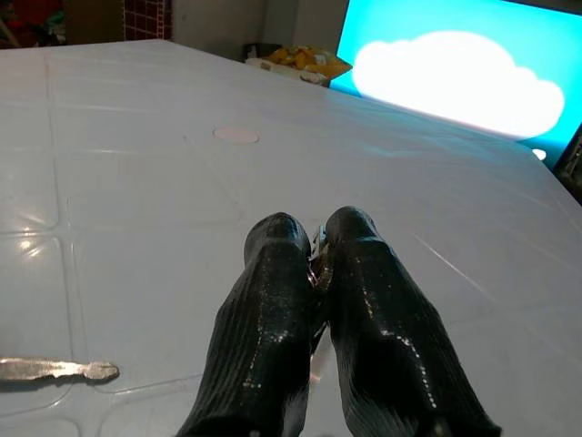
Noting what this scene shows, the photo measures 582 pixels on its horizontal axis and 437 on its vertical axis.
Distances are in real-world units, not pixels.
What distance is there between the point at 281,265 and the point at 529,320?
232 millimetres

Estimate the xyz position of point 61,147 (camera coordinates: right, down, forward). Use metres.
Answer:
(-0.192, -0.055, 0.311)

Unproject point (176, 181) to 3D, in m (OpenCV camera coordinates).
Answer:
(-0.091, -0.025, 0.296)

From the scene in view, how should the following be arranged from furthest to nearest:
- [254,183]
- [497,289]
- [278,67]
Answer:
[278,67] → [254,183] → [497,289]

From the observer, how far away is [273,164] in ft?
1.185

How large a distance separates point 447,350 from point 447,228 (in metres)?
0.281

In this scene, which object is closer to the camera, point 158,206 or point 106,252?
point 106,252

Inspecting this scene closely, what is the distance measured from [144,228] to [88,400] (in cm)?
11.4

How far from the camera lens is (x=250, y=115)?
0.484 metres

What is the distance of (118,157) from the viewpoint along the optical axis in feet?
1.023

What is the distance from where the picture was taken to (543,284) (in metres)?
0.272

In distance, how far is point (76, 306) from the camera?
0.174 meters

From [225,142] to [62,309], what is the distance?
24.9cm

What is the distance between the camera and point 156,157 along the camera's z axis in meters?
0.327

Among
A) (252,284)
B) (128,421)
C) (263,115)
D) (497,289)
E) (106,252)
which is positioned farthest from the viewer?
(263,115)

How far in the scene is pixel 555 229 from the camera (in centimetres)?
36.6

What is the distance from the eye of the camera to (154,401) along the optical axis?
0.144 m

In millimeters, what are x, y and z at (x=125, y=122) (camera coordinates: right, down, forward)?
(-170, -94, 382)

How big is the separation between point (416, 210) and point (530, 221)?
0.434ft

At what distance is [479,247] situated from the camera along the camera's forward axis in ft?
0.989

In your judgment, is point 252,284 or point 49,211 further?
point 49,211

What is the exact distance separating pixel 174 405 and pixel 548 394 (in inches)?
7.07

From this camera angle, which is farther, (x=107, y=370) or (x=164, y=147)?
(x=164, y=147)
